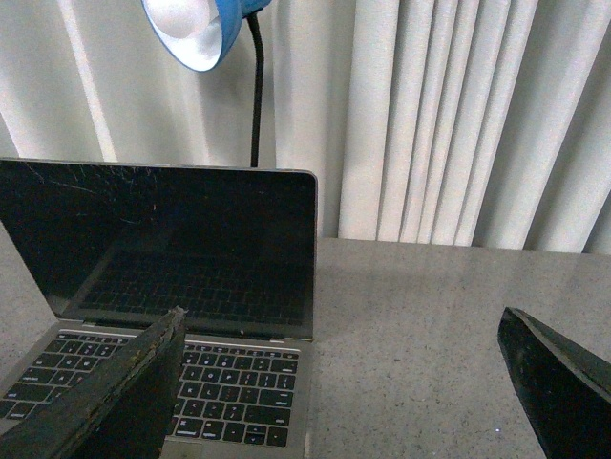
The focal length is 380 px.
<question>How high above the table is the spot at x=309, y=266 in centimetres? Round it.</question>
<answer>12 centimetres</answer>
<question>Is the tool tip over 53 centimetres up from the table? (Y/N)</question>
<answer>N</answer>
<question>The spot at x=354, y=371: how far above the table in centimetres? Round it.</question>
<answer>0 centimetres</answer>
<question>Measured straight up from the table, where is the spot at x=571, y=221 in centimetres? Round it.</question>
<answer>6 centimetres</answer>
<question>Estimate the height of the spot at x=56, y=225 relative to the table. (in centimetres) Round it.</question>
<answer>15 centimetres</answer>
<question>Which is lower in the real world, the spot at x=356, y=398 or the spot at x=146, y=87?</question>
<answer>the spot at x=356, y=398</answer>
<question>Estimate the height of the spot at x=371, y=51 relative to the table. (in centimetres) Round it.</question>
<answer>28 centimetres</answer>
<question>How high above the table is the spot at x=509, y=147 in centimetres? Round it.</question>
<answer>16 centimetres</answer>
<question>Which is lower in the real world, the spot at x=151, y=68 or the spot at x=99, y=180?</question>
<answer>the spot at x=99, y=180</answer>
